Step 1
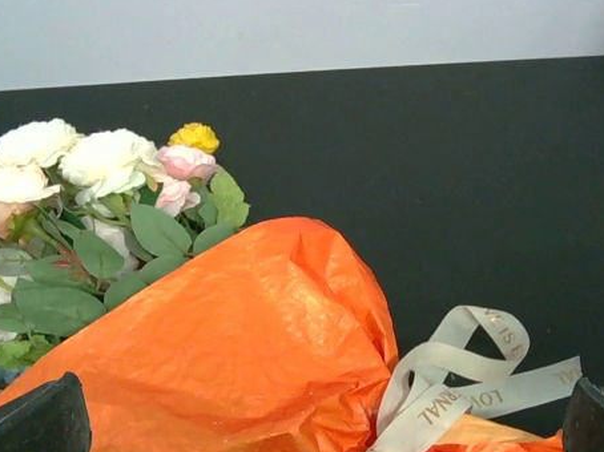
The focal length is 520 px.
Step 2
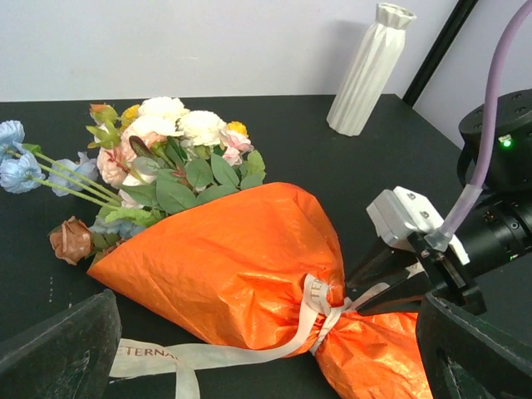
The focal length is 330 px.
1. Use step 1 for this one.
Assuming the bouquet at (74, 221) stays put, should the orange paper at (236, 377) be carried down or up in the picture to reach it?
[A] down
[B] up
[B] up
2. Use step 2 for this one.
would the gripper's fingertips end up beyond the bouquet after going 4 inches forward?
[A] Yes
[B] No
[B] No
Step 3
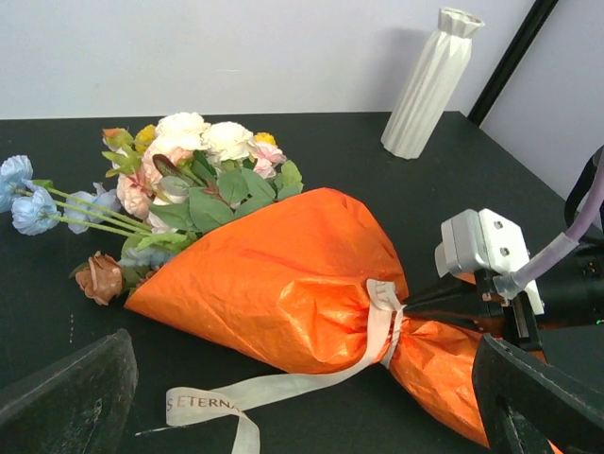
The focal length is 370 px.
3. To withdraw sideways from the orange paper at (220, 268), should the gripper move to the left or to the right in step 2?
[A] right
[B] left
[A] right
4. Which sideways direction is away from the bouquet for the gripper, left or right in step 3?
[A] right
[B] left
[A] right
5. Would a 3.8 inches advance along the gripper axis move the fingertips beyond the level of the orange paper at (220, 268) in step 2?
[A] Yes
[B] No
[B] No
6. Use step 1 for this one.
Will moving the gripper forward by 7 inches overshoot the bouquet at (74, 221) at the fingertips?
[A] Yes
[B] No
[B] No
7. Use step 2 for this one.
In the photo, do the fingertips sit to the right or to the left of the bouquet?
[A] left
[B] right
[B] right
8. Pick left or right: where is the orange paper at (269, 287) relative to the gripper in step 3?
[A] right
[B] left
[B] left
